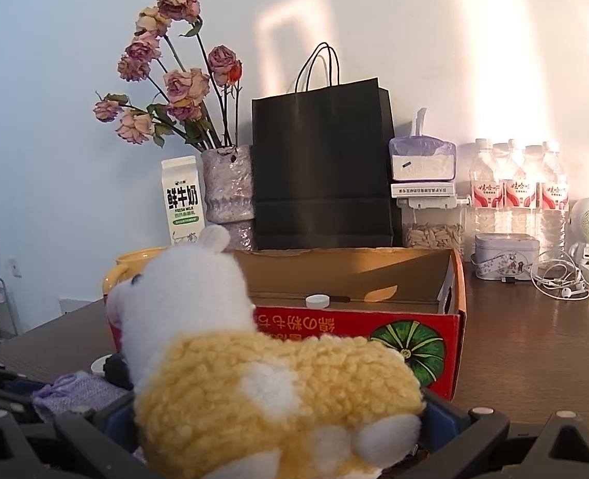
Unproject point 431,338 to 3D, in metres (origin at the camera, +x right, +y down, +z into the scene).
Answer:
(0.091, 0.063, 0.237)

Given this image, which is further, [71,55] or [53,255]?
[53,255]

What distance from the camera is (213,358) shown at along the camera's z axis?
0.10 m

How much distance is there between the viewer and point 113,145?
3.344 ft

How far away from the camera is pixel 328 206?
66.7cm

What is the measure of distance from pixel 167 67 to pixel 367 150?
59.6 centimetres

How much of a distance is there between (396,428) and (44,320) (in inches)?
66.51

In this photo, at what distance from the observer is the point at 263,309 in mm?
278

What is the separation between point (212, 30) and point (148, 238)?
580mm

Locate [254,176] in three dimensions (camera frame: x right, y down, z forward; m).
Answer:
(-0.074, -0.121, 0.723)

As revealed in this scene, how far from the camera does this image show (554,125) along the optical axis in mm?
572

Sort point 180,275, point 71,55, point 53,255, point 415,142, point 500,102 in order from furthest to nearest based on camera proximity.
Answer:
point 53,255, point 71,55, point 500,102, point 415,142, point 180,275

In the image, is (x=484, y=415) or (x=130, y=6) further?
(x=130, y=6)

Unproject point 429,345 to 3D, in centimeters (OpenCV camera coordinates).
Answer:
(9.1, 6.9, 23.8)

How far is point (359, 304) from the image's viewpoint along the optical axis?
0.48m

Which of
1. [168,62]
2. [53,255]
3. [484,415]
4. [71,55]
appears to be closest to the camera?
[484,415]

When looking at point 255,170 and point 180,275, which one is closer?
point 180,275

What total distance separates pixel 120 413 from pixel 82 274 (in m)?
1.28

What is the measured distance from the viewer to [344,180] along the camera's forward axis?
2.119ft

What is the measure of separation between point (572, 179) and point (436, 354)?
572 millimetres

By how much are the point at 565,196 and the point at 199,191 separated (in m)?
0.68

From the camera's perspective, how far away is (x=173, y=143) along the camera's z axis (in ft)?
3.03

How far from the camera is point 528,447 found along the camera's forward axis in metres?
0.07
